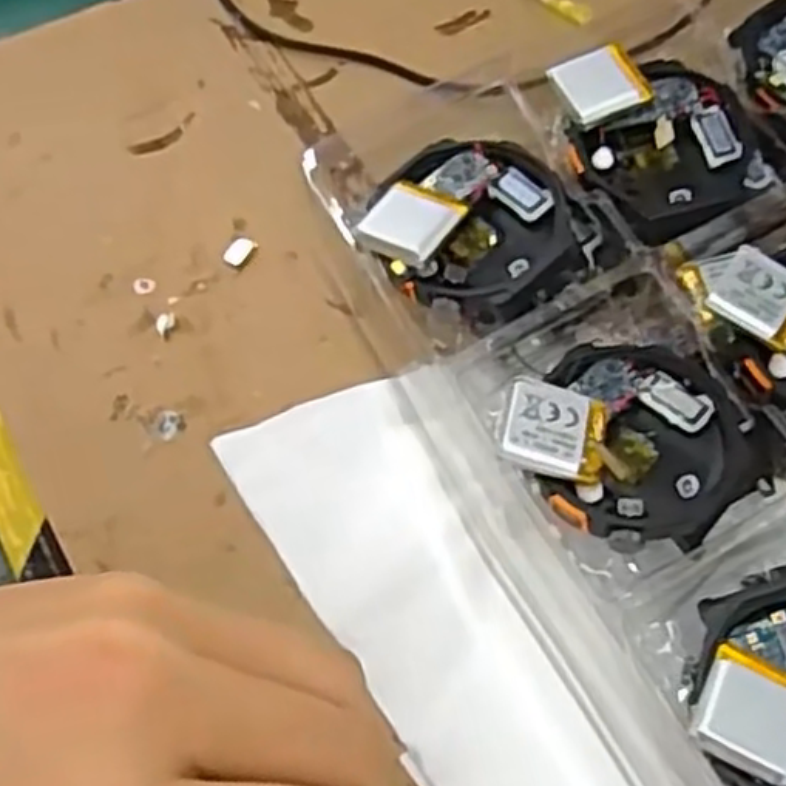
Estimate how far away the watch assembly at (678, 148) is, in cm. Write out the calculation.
Edges: (592, 50), (684, 235)
Real span ≈ 5.6 cm
Span in the image = √((684 - 592)² + (235 - 50)²) = 207 px
Focal length ≈ 1030 px
Depth = focal length × real span / span in the image = 1030 × 5.6 / 207 = 27.9 cm
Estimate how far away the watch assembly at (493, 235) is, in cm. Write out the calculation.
Edges: (420, 151), (545, 301)
Real span ≈ 5.0 cm
Span in the image = √((545 - 420)² + (301 - 151)²) = 195 px
Depth = focal length × real span / span in the image = 1030 × 5.0 / 195 = 26.4 cm
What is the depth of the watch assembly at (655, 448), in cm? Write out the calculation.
Edges: (534, 473), (775, 473)
Real span ≈ 5.6 cm
Span in the image = 775 - 534 = 241 px
Depth = focal length × real span / span in the image = 1030 × 5.6 / 241 = 23.9 cm
